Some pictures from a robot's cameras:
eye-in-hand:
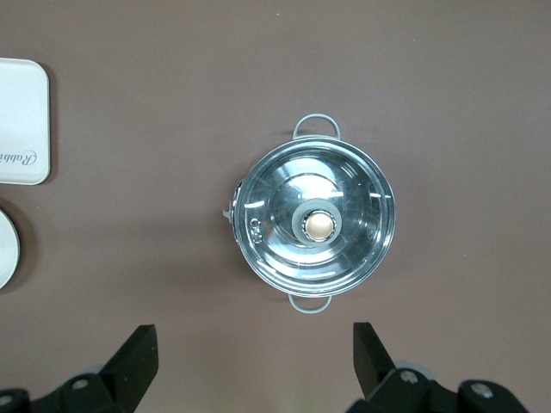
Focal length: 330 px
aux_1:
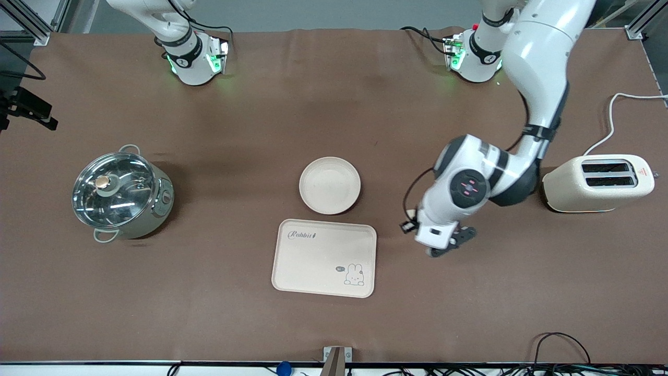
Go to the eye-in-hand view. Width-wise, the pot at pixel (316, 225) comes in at 0.241 meters.
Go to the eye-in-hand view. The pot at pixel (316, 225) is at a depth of 0.444 meters.
